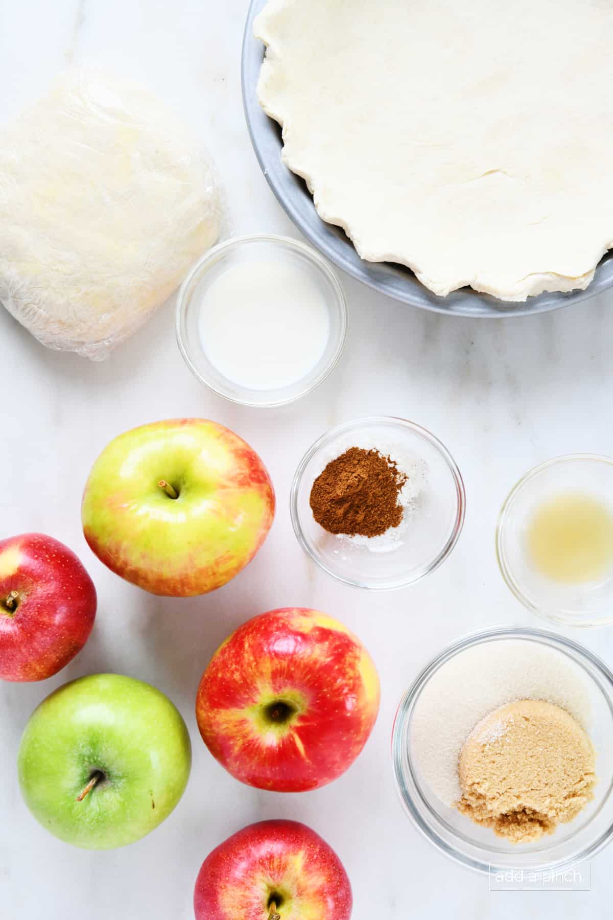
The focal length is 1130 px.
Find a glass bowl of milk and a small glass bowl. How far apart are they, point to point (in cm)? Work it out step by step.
Glass bowl of milk: pixel (261, 320), depth ≈ 54.3 cm
Small glass bowl: pixel (246, 255), depth ≈ 55.4 cm
Gap across the image ≈ 3.4 cm
Depth gap = 55.4 − 54.3 = 1.1 cm
Straight-line distance = √(gap across the image² + depth gap²) = √(3.4² + 1.1²) = 3.6 cm
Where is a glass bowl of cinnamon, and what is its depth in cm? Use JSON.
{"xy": [377, 502], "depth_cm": 52.5}
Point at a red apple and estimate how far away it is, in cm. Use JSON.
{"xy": [288, 701], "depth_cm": 49.0}
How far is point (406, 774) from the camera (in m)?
0.52
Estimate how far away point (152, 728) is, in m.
0.50
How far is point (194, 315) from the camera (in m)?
0.55
